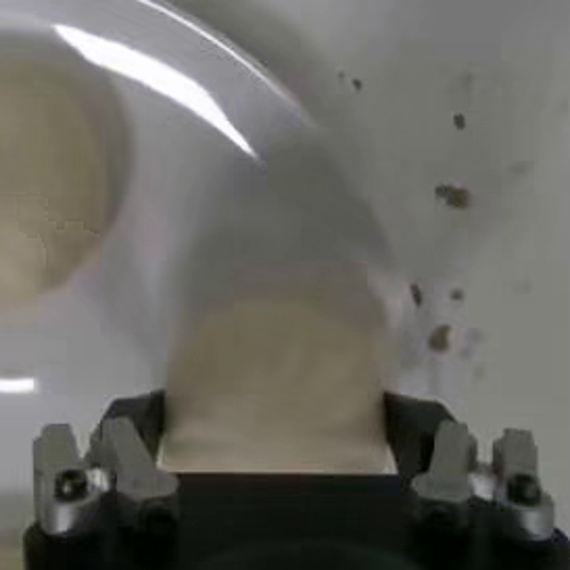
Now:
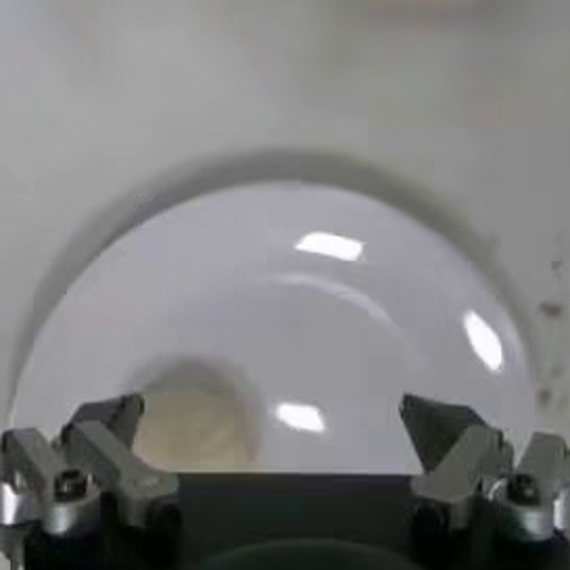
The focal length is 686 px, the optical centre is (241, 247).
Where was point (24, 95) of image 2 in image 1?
out of view
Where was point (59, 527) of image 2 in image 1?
on the gripper
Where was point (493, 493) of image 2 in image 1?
on the gripper
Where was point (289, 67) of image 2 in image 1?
out of view
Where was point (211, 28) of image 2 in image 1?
out of view
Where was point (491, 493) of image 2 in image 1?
on the gripper
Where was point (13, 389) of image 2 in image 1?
out of view
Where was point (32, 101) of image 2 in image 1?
out of view
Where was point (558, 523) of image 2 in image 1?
on the gripper
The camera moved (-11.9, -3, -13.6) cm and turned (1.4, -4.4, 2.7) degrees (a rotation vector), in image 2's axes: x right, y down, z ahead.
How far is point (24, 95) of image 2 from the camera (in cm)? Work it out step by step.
Same point in image 1: out of view, so can't triangulate
Estimated depth ≈ 38.8 cm
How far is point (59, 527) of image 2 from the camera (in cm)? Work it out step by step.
Same point in image 1: it moves with the camera, so can't triangulate
Estimated depth ≈ 13.9 cm
